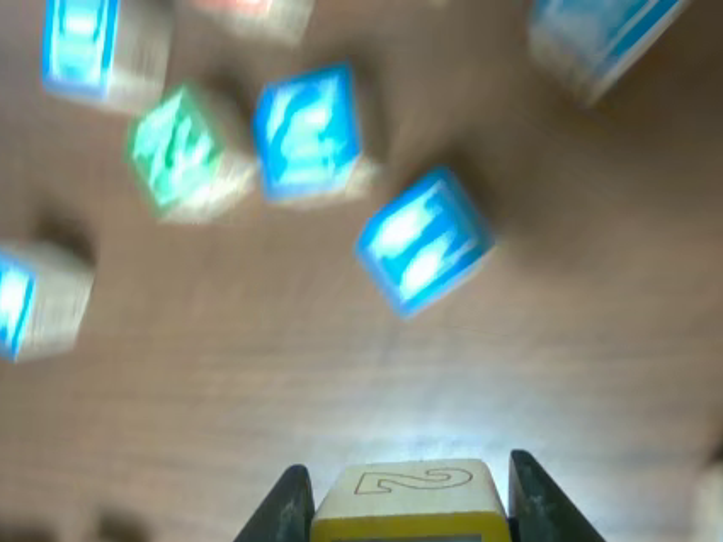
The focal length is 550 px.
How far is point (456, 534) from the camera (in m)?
0.081
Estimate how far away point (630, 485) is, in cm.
19.3
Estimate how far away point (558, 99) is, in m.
0.188
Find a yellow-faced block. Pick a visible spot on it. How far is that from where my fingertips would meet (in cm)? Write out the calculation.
Where the fingertips would meet: pixel (393, 505), depth ≈ 9.5 cm
Yellow-faced block: pixel (409, 536), depth ≈ 8.1 cm
Forward = object depth - fingertip depth = 8.1 - 9.5 = -1.4 cm
Right of the fingertips ≈ 0.2 cm
Down from the fingertips ≈ -0.1 cm
Total distance = √(forward² + right² + down²) = √((-1.4)² + 0.2² + (-0.1)²) = 1.4 cm
